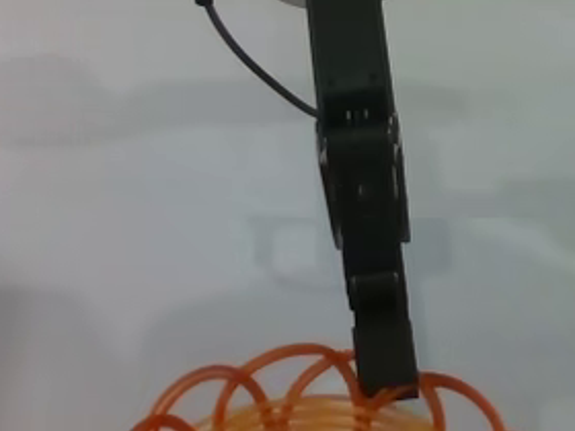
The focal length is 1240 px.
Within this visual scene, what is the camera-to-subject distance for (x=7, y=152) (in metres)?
0.620

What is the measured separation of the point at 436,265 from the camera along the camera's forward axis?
0.542 m

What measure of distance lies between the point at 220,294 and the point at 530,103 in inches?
11.31

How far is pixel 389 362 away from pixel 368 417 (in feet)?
0.065

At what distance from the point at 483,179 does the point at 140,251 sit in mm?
185

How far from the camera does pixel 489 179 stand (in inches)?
24.62

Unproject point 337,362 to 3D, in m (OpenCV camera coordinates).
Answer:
(0.016, 0.046, 0.398)

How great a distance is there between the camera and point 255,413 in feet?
1.285

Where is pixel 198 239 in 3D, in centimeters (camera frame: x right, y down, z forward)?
(-3.9, 1.0, 55.4)

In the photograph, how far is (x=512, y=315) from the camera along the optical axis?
0.511 metres

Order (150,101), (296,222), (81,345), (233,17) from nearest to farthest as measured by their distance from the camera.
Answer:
(81,345)
(296,222)
(150,101)
(233,17)

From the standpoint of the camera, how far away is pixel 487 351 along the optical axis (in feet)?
1.591

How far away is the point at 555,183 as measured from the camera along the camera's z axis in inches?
24.60

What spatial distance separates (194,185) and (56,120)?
10.3 cm

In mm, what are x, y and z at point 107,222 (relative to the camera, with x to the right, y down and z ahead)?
(-80, 3, 563)

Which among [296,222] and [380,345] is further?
[296,222]

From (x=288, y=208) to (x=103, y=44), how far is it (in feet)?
0.776

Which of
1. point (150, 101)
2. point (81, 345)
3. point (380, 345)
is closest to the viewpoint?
point (380, 345)

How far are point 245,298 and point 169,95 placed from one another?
0.221 meters

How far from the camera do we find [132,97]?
695 mm

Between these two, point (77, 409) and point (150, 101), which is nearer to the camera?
point (77, 409)

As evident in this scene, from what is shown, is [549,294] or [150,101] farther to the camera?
[150,101]

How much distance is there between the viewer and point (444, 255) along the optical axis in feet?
1.812
